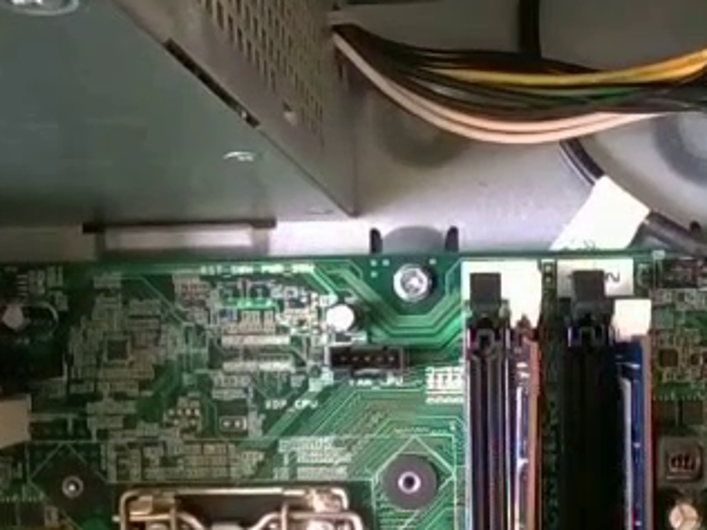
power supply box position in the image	(x=30, y=10)
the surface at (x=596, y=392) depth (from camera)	167 mm
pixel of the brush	Not in view
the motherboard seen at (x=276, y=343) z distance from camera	195 mm
